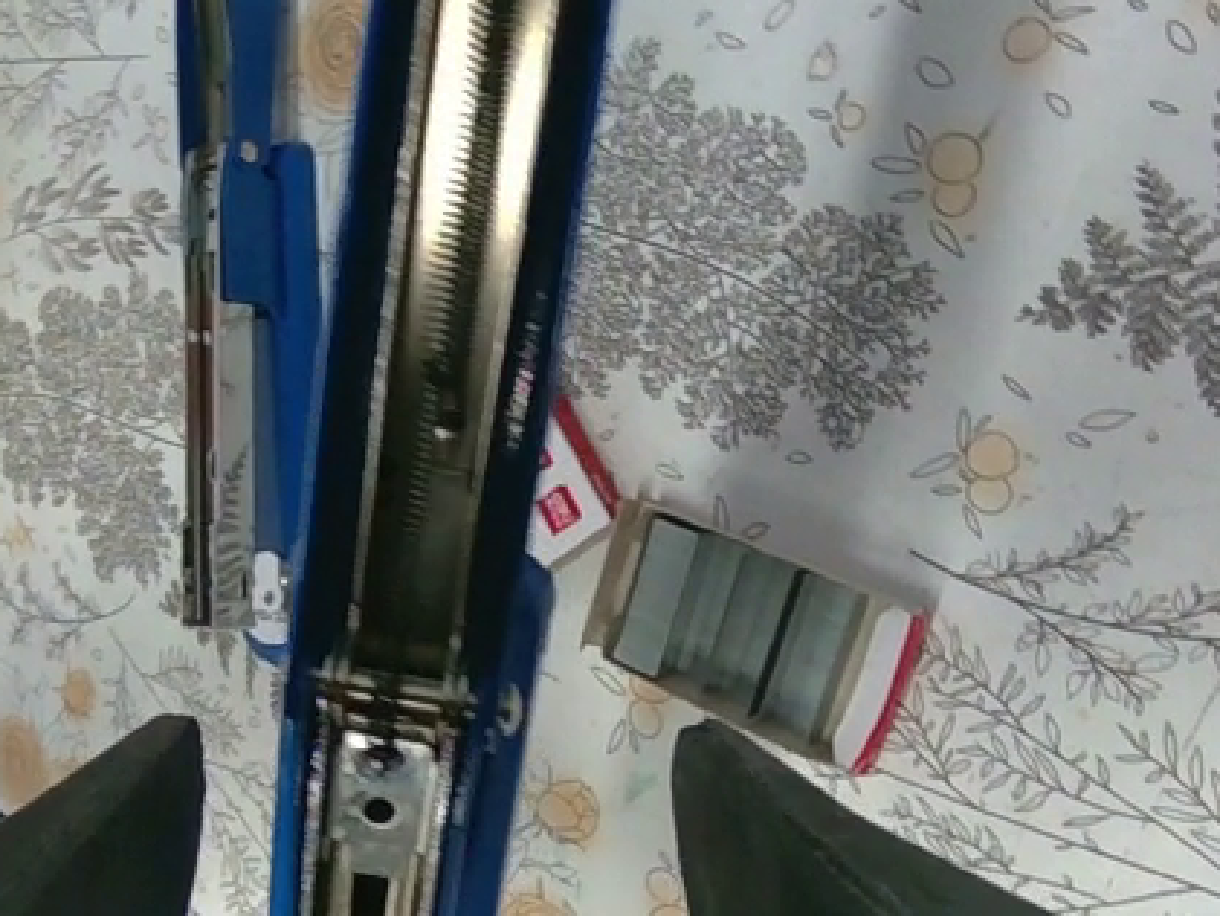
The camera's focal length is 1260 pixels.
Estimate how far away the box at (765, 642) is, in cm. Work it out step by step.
Real span ≈ 7.5 cm
Edge pixels: (601, 577), (902, 697)
Apparent span = sqrt((902 - 601)^2 + (697 - 577)^2) = 324 px
Depth = focal length * real span / apparent span = 1260 * 7.5 / 324 = 29.2 cm
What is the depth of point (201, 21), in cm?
35.3
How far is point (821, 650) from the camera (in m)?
0.270
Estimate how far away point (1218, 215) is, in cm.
22.1
